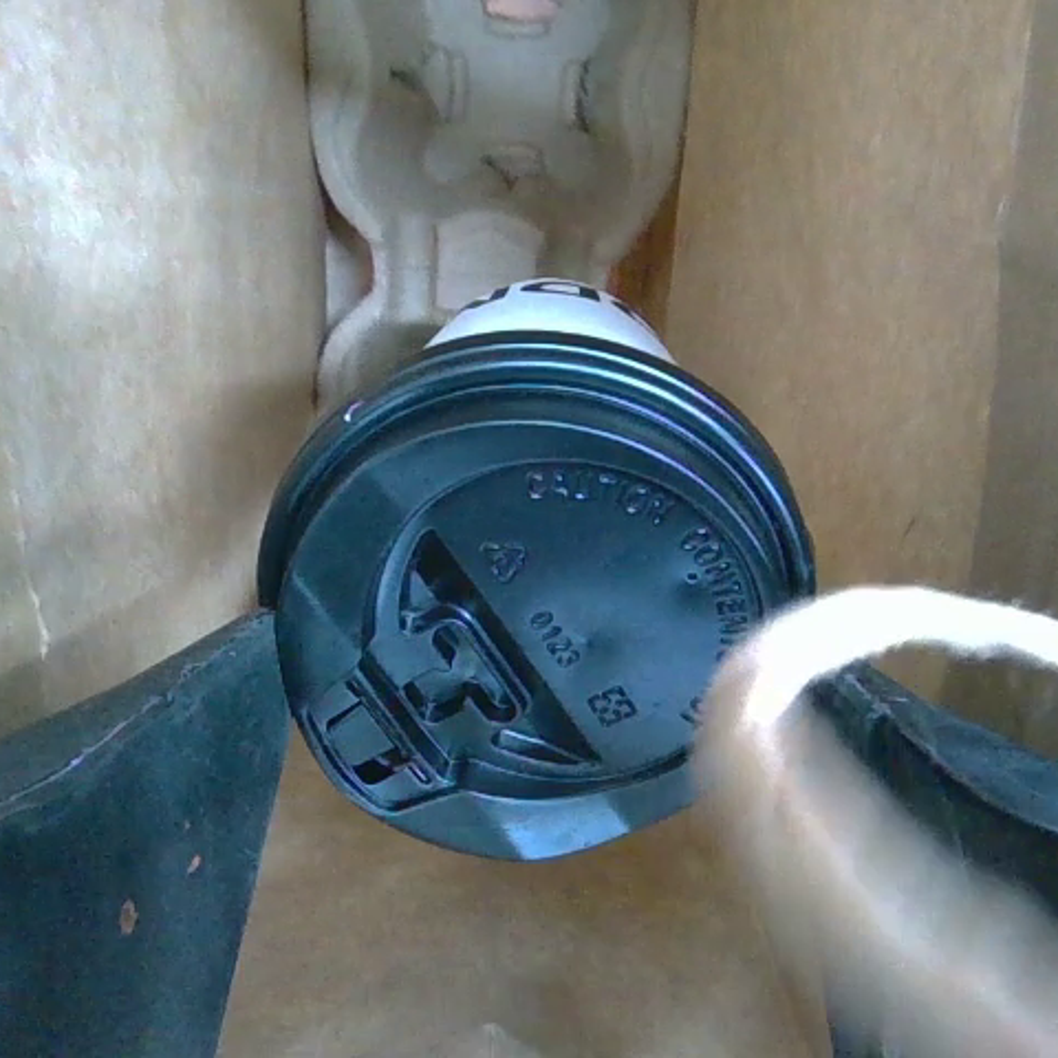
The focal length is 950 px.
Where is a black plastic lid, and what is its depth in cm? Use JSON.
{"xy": [536, 534], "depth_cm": 13.2}
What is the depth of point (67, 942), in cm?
8.2
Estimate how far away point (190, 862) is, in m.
0.107
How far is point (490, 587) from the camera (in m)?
0.135
